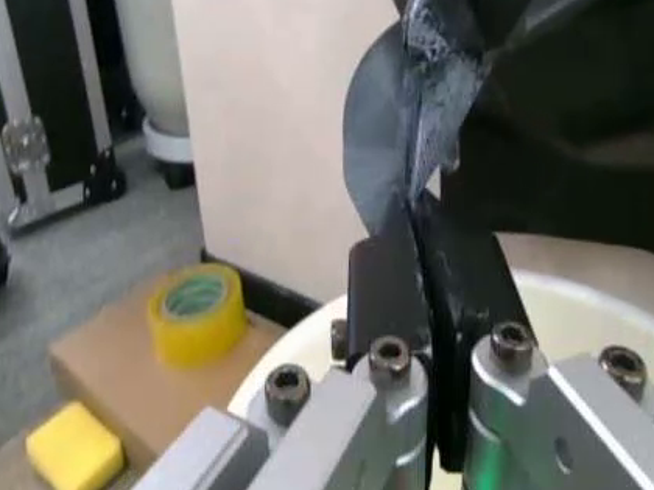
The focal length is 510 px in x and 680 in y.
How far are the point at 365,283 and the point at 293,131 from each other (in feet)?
1.827

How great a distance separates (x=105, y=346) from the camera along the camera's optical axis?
69.1cm

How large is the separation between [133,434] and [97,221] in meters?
0.651

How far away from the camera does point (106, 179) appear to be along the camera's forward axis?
117.6cm

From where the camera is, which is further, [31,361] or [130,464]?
[31,361]

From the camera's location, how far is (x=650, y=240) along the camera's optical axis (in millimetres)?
389

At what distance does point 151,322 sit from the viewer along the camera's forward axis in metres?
0.654

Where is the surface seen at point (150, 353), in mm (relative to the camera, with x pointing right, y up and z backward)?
(-226, -104, -667)

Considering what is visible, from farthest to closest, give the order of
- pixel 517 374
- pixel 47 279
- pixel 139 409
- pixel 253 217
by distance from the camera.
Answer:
pixel 47 279
pixel 253 217
pixel 139 409
pixel 517 374

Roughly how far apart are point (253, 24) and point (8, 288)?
2.055 feet

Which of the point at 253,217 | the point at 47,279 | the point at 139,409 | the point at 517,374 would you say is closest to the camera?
the point at 517,374

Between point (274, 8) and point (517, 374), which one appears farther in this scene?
point (274, 8)

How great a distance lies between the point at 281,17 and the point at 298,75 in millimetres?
55

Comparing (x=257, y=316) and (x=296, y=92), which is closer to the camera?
(x=296, y=92)

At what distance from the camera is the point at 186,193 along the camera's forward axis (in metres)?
1.197

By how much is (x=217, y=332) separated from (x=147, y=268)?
1.234ft

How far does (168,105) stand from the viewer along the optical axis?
1.124 metres

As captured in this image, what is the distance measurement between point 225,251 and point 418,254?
2.387 feet

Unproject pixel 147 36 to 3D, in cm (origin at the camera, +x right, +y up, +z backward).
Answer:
(-37.9, 33.1, -107.7)

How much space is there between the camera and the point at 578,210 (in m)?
0.414

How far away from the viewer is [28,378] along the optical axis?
2.479ft

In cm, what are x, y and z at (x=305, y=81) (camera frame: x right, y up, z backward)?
(-2.6, 15.0, -61.6)

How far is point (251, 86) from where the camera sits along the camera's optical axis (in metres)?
0.680
